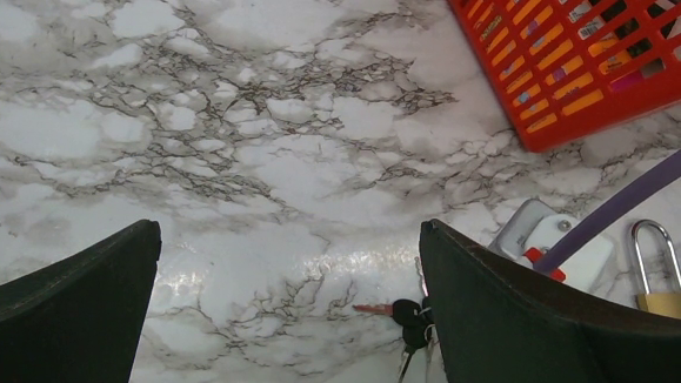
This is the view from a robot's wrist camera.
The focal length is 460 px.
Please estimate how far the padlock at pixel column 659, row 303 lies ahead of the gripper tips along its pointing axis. 3.5 inches
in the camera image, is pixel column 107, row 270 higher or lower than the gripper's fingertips lower
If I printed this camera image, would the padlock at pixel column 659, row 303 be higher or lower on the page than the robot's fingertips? lower
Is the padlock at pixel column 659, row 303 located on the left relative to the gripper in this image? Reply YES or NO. NO
